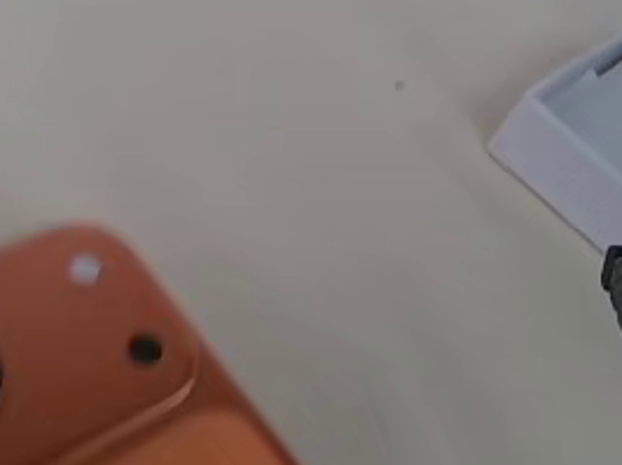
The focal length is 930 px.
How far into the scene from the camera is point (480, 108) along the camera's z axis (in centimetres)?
26.8

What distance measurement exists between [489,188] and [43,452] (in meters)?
0.14

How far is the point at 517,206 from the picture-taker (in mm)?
247

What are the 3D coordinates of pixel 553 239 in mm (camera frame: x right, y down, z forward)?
(61, 1, 243)

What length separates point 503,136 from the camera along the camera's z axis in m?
0.25

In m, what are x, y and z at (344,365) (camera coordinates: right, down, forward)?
(0.006, 0.027, 0.191)

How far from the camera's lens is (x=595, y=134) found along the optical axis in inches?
10.84

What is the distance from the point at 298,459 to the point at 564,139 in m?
0.12

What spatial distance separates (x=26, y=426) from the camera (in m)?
0.15

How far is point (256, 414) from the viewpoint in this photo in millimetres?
174

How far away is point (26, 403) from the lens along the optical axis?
151mm

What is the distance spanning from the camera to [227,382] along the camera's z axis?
17.3 centimetres

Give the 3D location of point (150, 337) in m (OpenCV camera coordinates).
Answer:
(-0.030, 0.019, 0.168)

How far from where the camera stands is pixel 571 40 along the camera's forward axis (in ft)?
1.01
